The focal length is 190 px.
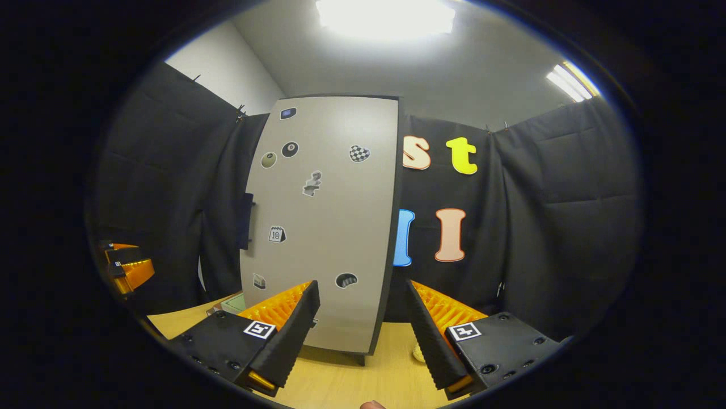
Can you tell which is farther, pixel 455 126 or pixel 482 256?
pixel 455 126

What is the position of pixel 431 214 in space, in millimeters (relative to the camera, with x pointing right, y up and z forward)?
(357, -33, 912)

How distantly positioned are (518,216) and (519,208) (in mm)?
49

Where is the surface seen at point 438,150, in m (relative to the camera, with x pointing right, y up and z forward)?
(0.468, 0.412, 1.014)

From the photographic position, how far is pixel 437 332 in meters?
0.068

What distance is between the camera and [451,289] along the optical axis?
818 mm

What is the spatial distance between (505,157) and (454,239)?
66.2cm

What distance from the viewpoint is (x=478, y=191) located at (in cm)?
91.4

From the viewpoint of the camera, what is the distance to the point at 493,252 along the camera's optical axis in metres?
0.770

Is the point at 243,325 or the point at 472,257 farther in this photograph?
the point at 472,257

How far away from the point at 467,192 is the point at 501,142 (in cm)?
48.7

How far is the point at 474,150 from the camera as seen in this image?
38.86 inches

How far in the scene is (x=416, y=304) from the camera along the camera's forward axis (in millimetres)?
106

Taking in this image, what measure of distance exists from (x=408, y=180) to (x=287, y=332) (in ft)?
3.179

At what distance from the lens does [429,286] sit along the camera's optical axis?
0.840 m

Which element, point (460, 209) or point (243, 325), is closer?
point (243, 325)

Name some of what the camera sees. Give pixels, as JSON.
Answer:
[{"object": "closed grey stickered cabinet door", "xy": [334, 228]}]

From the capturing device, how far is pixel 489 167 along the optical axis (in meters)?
0.906
